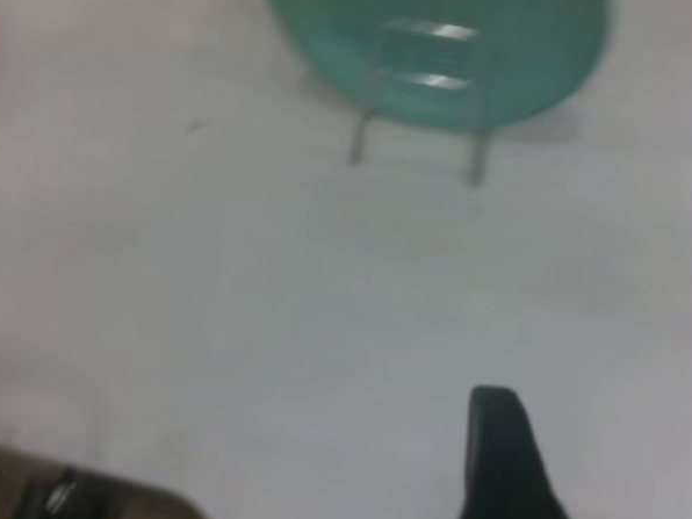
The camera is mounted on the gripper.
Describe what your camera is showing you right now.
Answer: I'm looking at a blurry, pale surface that is mostly empty. A rounded green object is partly in view at the top, with a thin metallic wire frame in front of it. A dark finger-like shape pokes in at the bottom, and there is something brown and black in the lower left corner.
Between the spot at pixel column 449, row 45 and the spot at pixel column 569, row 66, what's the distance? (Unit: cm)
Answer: 8.3cm.
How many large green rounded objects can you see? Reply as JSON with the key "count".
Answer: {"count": 1}
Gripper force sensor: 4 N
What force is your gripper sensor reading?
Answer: My gripper force sensor reads 4 N.
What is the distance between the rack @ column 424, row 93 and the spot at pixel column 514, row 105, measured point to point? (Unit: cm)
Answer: 6.4cm.
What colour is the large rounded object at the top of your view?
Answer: It is green.
